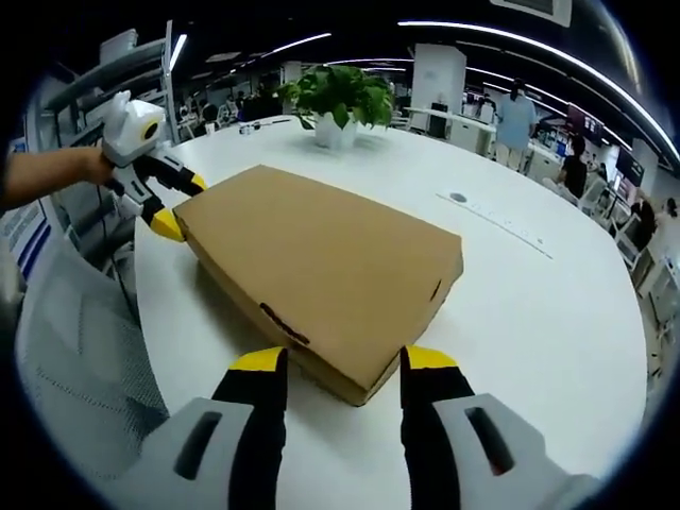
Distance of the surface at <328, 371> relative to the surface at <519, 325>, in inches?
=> 9.8 in
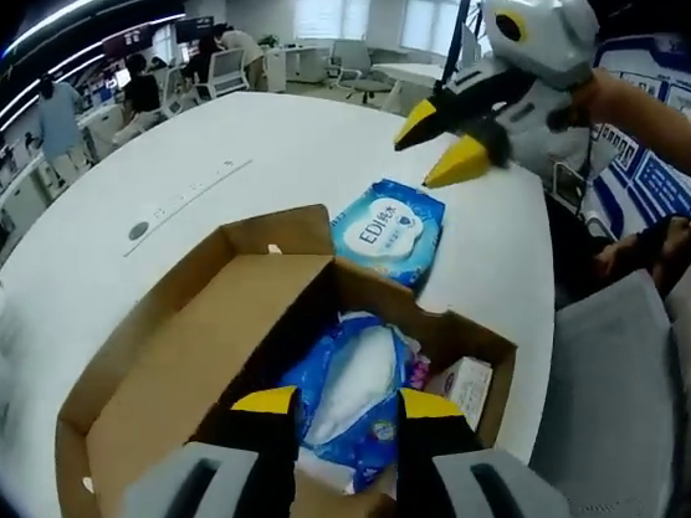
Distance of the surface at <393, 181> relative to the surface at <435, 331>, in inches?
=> 9.2 in
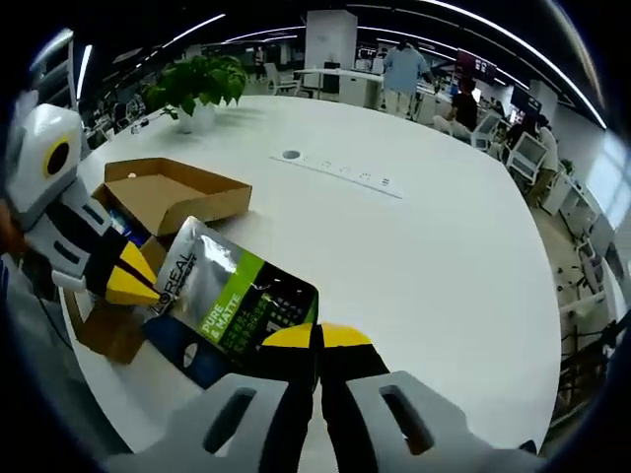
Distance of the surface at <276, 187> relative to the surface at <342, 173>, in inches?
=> 5.2 in
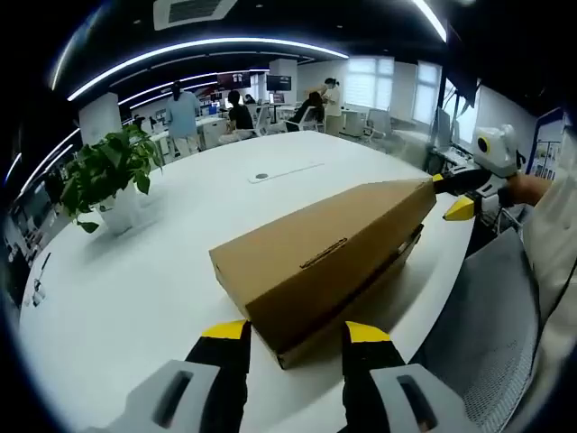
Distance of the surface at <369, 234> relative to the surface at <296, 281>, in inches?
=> 2.9 in
